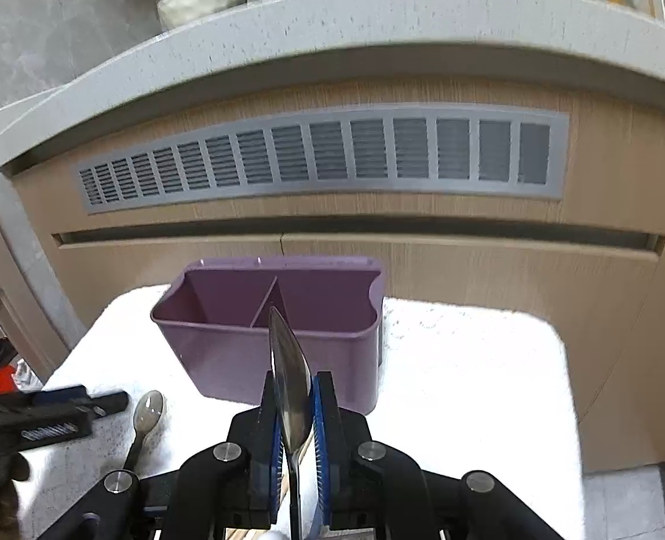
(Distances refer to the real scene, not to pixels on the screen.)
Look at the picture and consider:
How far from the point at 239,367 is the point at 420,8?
12.41 inches

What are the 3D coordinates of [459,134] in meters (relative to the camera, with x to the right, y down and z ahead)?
(0.111, -0.116, 0.278)

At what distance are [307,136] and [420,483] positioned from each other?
0.301 m

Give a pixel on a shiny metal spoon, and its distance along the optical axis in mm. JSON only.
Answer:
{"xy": [291, 376], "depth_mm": 108}

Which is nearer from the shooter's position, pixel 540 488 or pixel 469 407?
pixel 540 488

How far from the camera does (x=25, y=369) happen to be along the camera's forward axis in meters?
0.934

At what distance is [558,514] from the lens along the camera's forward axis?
178 millimetres

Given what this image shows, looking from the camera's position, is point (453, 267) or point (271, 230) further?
point (271, 230)

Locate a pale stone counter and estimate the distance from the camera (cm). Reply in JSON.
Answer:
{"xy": [359, 17], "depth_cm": 22.1}

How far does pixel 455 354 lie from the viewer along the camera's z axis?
0.325m

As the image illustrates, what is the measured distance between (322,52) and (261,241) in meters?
0.216

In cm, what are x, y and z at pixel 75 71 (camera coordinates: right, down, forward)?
(-52.9, -43.6, 52.1)

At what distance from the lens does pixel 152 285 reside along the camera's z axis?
479 millimetres

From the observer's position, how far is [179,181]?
0.367 meters

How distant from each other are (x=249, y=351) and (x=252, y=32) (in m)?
0.259

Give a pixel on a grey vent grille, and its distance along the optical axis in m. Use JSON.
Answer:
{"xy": [323, 155], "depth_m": 0.318}

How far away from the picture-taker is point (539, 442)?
9.20 inches

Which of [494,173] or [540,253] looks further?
[540,253]

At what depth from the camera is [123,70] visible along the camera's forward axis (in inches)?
10.80

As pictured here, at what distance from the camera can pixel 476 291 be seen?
0.357m

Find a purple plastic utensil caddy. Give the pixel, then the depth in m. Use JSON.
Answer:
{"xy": [233, 361], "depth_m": 0.270}
